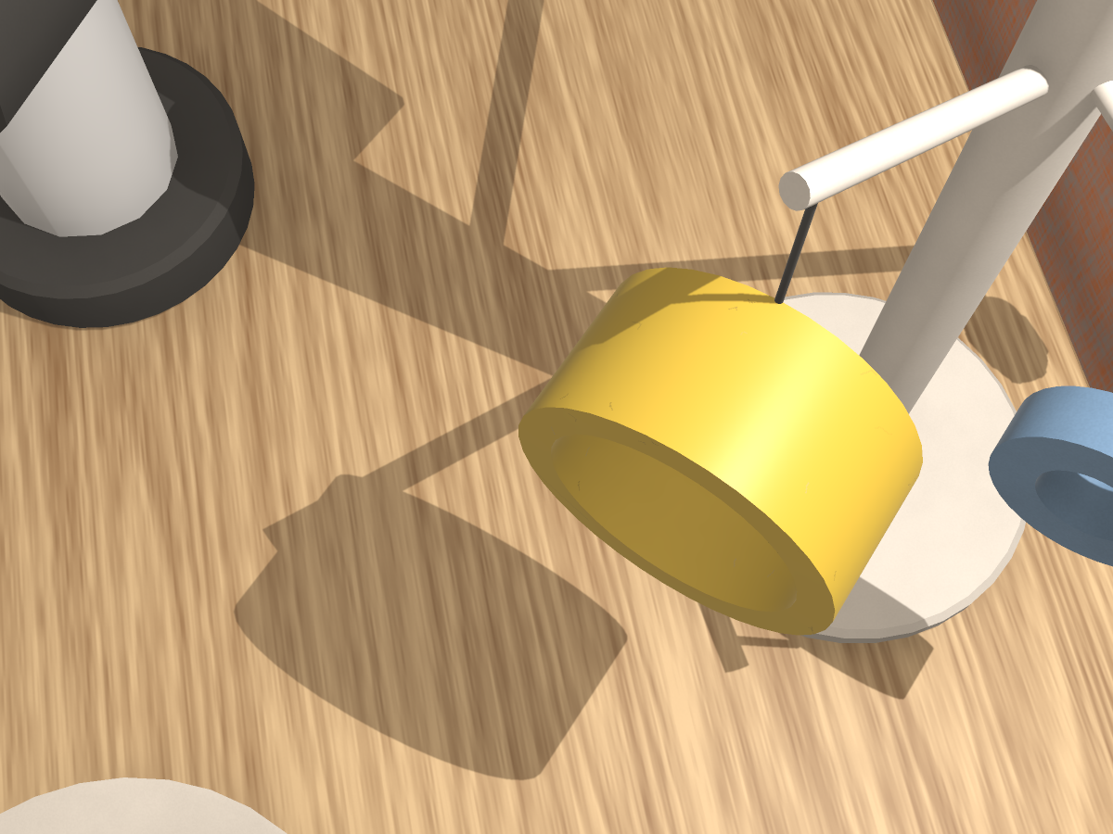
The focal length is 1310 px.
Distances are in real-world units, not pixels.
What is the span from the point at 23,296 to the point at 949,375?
0.40 metres

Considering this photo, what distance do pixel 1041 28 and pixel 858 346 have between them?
0.916 feet

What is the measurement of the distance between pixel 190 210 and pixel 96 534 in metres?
0.15

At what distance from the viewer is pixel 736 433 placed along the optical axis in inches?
12.07

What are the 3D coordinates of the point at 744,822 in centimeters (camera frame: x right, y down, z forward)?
(7.3, 15.8, 50.9)

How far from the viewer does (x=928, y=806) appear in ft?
1.68

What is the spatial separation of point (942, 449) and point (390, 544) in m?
0.24

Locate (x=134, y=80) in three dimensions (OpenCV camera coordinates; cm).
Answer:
(-17.0, -13.6, 52.8)

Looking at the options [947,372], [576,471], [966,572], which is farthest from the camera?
[947,372]

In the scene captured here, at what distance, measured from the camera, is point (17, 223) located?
1.879 ft

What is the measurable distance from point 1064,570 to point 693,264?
21.0 centimetres

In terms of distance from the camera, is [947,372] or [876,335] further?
[947,372]

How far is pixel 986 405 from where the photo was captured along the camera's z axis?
1.856 ft

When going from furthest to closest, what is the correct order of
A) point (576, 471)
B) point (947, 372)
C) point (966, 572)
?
1. point (947, 372)
2. point (966, 572)
3. point (576, 471)

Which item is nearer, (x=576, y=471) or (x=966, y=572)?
(x=576, y=471)

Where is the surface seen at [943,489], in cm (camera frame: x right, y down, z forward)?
(16.2, 3.1, 55.0)

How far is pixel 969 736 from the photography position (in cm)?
52.3

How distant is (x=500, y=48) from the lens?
2.155 feet

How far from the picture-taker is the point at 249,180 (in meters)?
0.61

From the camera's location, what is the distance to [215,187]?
0.58 m

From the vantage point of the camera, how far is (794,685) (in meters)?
0.53

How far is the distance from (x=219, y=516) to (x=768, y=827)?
259 mm

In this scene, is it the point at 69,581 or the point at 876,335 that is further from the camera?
the point at 69,581
